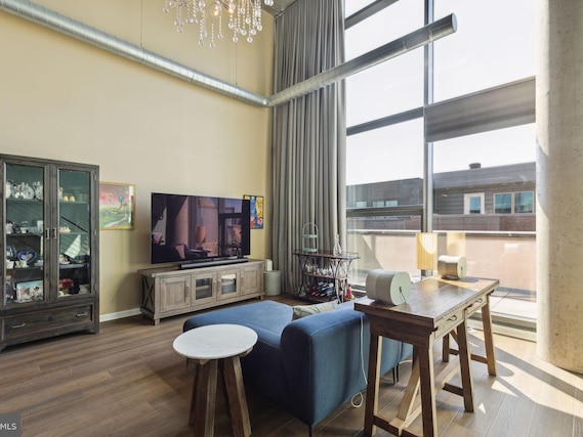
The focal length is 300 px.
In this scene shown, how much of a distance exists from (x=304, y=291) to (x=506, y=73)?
12.4ft

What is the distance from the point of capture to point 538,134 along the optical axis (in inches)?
113

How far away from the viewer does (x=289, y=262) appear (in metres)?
5.12

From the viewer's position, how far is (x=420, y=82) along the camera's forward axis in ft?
13.4

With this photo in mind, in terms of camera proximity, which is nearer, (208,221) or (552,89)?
(552,89)

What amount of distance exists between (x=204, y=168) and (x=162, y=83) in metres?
1.31

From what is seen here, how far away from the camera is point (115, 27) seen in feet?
12.1

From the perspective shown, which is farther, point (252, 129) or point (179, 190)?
point (252, 129)

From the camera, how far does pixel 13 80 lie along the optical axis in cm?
302

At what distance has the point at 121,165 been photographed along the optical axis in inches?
148

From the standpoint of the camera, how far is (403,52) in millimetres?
3612

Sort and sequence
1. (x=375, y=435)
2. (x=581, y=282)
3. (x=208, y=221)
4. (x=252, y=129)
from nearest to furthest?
(x=375, y=435) < (x=581, y=282) < (x=208, y=221) < (x=252, y=129)

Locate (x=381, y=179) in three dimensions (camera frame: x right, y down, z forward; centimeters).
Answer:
(133, -58, 448)

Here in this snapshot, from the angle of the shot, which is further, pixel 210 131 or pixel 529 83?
pixel 210 131

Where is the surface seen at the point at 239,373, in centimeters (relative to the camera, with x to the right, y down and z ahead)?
(-29, 86, 164)

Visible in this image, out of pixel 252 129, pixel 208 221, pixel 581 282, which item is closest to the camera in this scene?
pixel 581 282

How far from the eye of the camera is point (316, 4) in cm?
498

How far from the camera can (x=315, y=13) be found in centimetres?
499

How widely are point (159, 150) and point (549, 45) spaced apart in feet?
14.6

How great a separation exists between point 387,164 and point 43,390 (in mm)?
4481

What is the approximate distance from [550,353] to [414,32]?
3512mm

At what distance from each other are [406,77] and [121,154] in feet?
13.2

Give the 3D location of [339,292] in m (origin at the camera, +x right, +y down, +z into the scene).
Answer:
(0.68, 1.06, 4.30)
